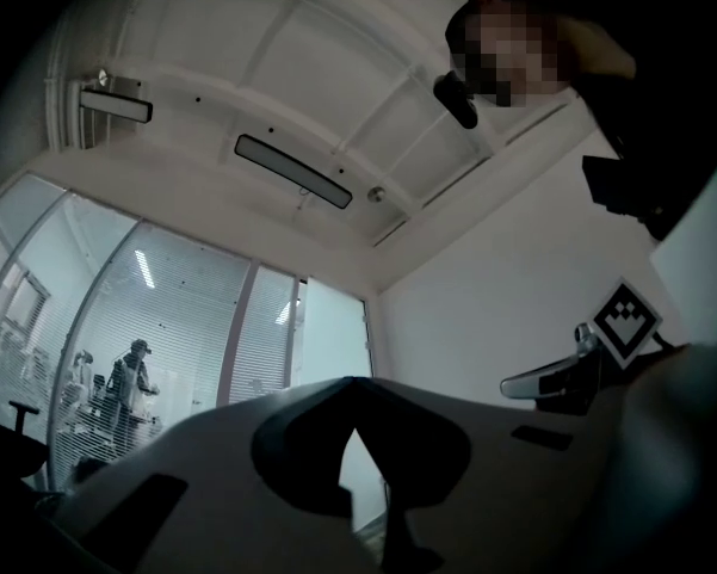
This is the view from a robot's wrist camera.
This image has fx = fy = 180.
[request] Who's farther from the camera here, the door at (332, 341) or the spot at pixel (415, 190)?
[reply] the spot at pixel (415, 190)
[request] Does the spot at pixel (216, 209) appear closer to the camera than the spot at pixel (517, 285) in this picture? Write 1 for yes and 0 for no.
[reply] 0
[request] What distance separates the spot at pixel (346, 234) from the camera, in meters? Round it.
[reply] about 2.9 m
